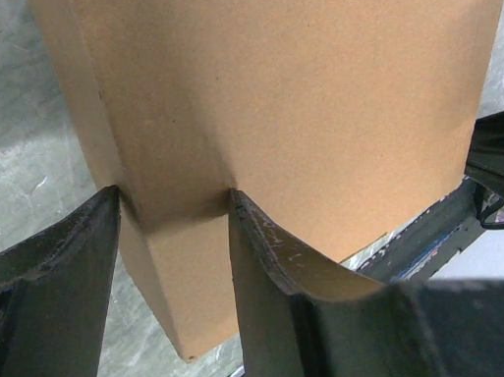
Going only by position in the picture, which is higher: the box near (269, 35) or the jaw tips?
the box near (269, 35)
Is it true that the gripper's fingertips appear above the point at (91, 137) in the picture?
no
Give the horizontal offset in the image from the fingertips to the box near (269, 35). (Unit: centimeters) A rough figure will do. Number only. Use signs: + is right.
3
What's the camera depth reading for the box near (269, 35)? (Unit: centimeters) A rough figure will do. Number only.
13
